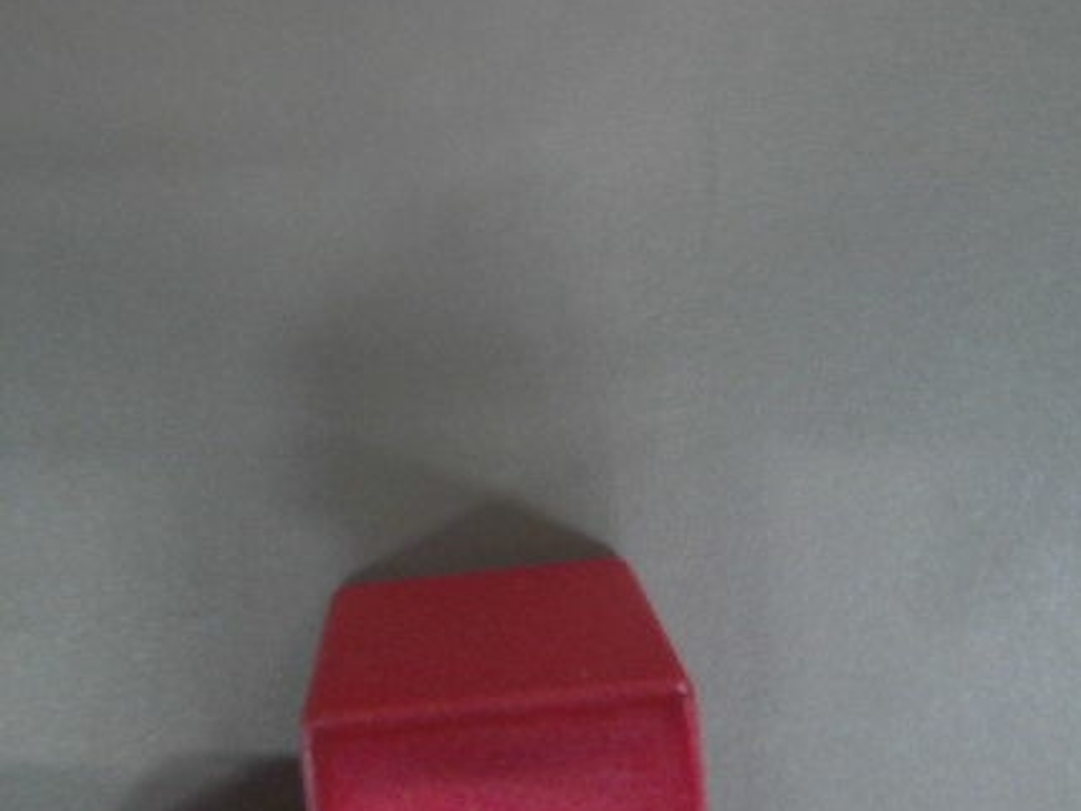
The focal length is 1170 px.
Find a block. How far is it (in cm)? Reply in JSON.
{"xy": [503, 713], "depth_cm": 13.9}
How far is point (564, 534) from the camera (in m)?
0.19
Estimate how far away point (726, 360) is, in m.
0.19
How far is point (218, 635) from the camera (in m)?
0.19
